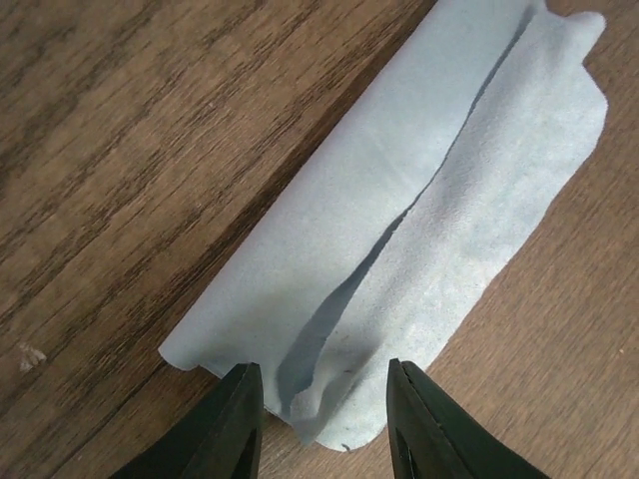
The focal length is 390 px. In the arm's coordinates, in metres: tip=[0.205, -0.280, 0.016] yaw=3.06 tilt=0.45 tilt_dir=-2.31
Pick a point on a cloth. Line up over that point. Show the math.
Cloth: pixel (399, 230)
Spot straight below the gripper: (321, 379)
Error right in the picture ≈ 0.023 m
Error up in the picture ≈ 0.037 m
Picture right, in the arm's axes = (cos(yaw), sin(yaw)) = (cos(3.06), sin(3.06)) = (-0.997, 0.082)
Picture up, in the arm's axes = (-sin(yaw), cos(yaw)) = (-0.082, -0.997)
Move = error right * picture right + error up * picture up = 0.023 * (-0.997, 0.082) + 0.037 * (-0.082, -0.997) = (-0.026, -0.035) m
New position = tip + move = (0.205, -0.280) + (-0.026, -0.035) = (0.179, -0.315) m
Length of the move = sqrt((-0.026)^2 + (-0.035)^2) = 0.044 m
Lined up to begin with (within 0.02 m)? 0.044 >= 0.02, so no
